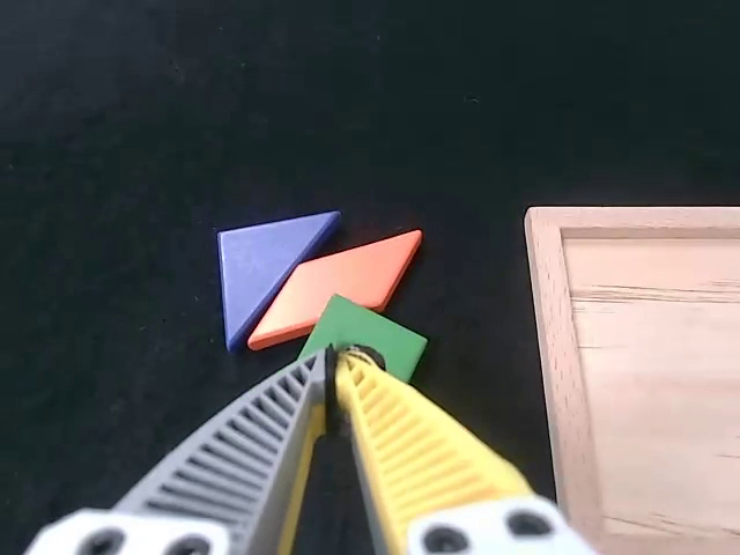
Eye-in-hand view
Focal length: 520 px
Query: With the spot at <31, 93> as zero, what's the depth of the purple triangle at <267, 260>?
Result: -2.2 in
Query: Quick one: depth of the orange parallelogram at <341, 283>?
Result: 7.2 in
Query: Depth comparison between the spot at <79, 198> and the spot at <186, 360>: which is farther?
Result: the spot at <79, 198>
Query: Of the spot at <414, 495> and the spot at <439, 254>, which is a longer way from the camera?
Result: the spot at <439, 254>
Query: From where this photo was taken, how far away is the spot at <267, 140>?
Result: 8.8 in
